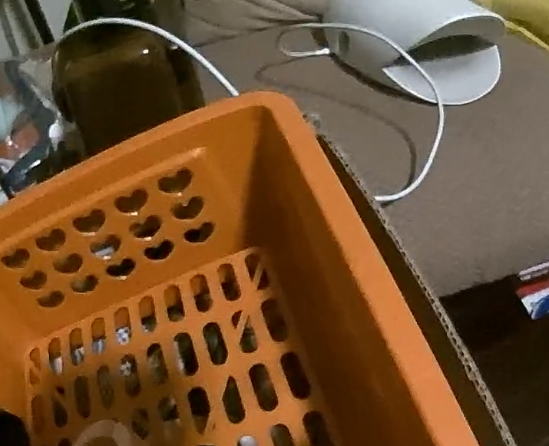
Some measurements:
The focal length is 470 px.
Tell me the distance between the camera and pixel (90, 421).
About 22.2 centimeters from the camera.
Who is nearer to the camera, pixel (332, 414) or pixel (154, 279)?
The closer one is pixel (332, 414).
Please tell me whether pixel (87, 282) or pixel (259, 38) is farther from the camera.
Pixel (259, 38).
For this image, determine the depth of pixel (530, 425).
That's 59.3 centimeters.
From where this photo was taken, how far away is pixel (374, 230)?
20.6 centimeters from the camera.
Quick check: how far is pixel (87, 282) from pixel (259, 38)?
That's roughly 43.6 centimeters.
